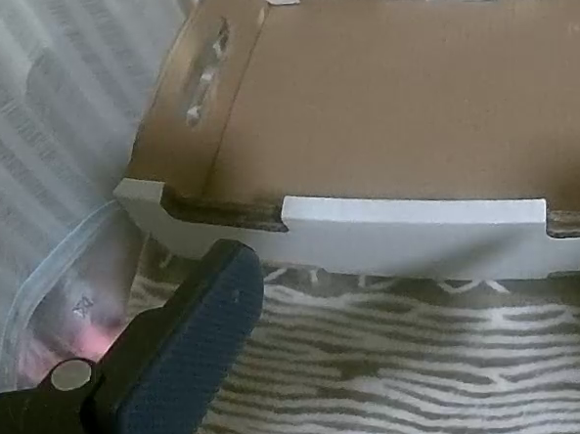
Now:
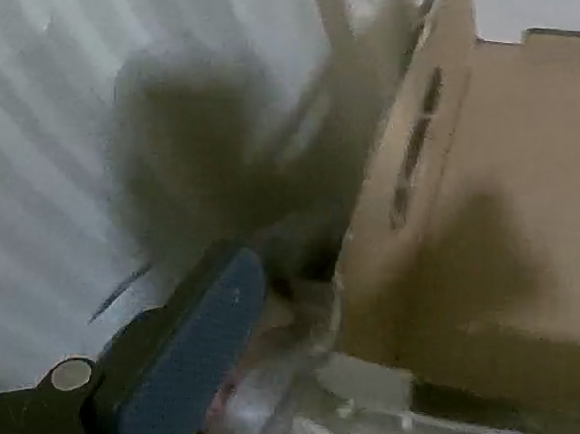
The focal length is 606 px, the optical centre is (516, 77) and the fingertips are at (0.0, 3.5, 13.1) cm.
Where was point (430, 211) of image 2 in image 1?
[223, 123]
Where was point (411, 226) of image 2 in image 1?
[202, 127]
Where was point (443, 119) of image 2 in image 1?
[233, 60]
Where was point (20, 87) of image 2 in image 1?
out of view
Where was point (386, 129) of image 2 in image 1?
[167, 58]
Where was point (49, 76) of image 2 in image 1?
out of view
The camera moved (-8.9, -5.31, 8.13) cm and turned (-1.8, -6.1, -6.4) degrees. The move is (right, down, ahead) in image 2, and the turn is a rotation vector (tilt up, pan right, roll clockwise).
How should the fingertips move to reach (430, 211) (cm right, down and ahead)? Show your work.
Same point in image 1: (223, 123)
Lens distortion: large, but it has little effect on this depth
With the camera's turn undone = (223, 123) rotated by (1.8, 6.1, 6.4) degrees = (297, 74)
Parallax in y = 74 - 211 = -137 px
Pixels from centre = 74 - 77 = -3 px
Depth = (focal length * move down - pixels from centre * move ahead) / parallax = (606 * (-5.31) - (-3) * 8.13) / (-137) = (-3217.86 - (-24.39)) / (-137) = -3193.47 / (-137) = 23.3 cm
Right of the camera = (x - centre x) * depth / focal length = (430 - 516) * 23.3 / 606 = -3.3 cm
Down from the camera = (y - centre y) * depth / focal length = (211 - 77) * 23.3 / 606 = 5.2 cm
From the fingertips = (right, down, depth) - fingertips = (-3.3, 5.2, 23.3) - (0.0, 3.5, 13.1) = (-3.3, 1.7, 10.2) cm
Between the fingers? no
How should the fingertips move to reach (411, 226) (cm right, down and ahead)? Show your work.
Same point in image 1: (202, 127)
Lens distortion: large, but it has little effect on this depth
With the camera's turn undone = (202, 127) rotated by (1.8, 6.1, 6.4) degrees = (278, 76)
Parallax in y = 76 - 226 = -150 px
Pixels from centre = 76 - 77 = -1 px
Depth = (focal length * move down - pixels from centre * move ahead) / parallax = (606 * (-5.31) - (-1) * 8.13) / (-150) = (-3217.86 - (-8.13)) / (-150) = -3209.73 / (-150) = 21.4 cm
Right of the camera: about -3.8 cm
Down from the camera: about 5.4 cm
From the fingertips = (right, down, depth) - fingertips = (-3.8, 5.4, 21.4) - (0.0, 3.5, 13.1) = (-3.8, 1.9, 8.3) cm
Between the fingers? no
